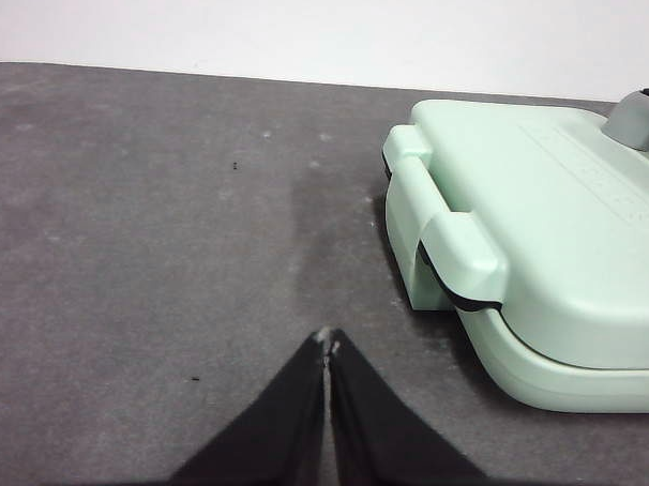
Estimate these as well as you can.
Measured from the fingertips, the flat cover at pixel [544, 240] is fifteen centimetres away.
